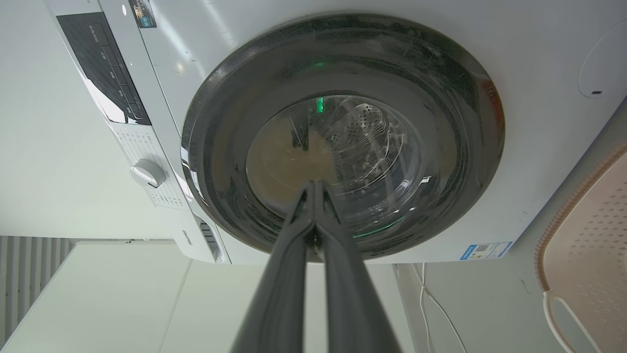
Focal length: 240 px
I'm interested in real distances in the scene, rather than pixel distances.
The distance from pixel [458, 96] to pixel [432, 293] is 103.5 cm.
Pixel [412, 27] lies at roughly 27.3 cm from the camera.
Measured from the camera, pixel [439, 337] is 100.3 cm away.
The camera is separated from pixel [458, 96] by 30.8 cm.
